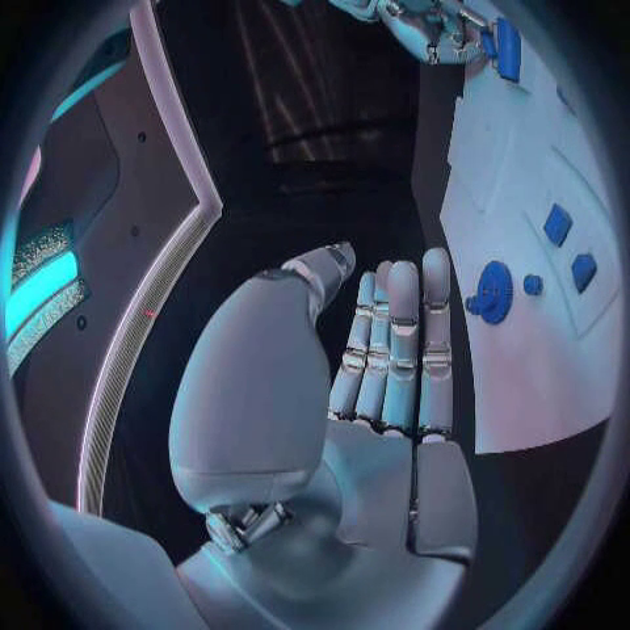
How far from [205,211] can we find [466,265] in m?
1.681

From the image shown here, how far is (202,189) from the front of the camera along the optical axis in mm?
1158

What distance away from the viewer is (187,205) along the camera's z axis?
109.0cm

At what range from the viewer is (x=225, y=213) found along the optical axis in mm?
1378

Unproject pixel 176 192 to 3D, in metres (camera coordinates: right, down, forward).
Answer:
(-1.101, -0.774, 0.994)

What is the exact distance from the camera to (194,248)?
1209 mm

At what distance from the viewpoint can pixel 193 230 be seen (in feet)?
3.842

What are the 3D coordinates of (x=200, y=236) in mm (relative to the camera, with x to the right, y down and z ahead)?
(-972, -523, 1227)

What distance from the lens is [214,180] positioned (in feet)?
3.997

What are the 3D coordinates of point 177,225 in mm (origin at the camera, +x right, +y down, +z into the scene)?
(-1094, -569, 1065)

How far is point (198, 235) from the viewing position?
1213mm

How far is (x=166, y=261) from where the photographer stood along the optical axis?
1031 mm

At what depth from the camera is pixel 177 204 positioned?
1.027 metres

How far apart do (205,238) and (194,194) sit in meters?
0.315
